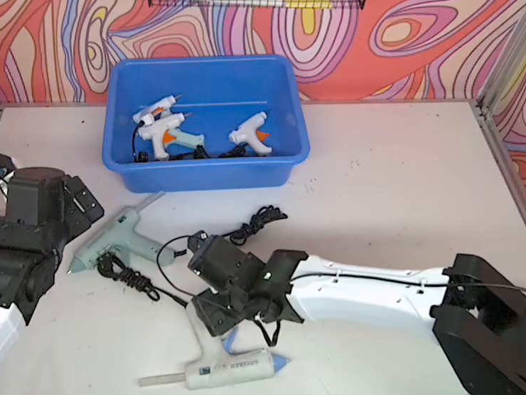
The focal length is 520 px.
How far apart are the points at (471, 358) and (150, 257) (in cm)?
60.7
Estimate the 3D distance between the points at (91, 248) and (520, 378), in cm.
69.6
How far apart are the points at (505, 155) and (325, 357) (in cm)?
67.4
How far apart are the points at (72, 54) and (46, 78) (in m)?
0.101
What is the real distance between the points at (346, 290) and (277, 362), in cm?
31.5
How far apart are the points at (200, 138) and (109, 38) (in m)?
0.295
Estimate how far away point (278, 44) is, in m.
1.153
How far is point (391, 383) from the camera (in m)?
0.839
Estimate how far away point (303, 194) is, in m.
1.069
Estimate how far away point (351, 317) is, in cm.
56.0
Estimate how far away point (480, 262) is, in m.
0.502
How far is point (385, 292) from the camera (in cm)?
52.9
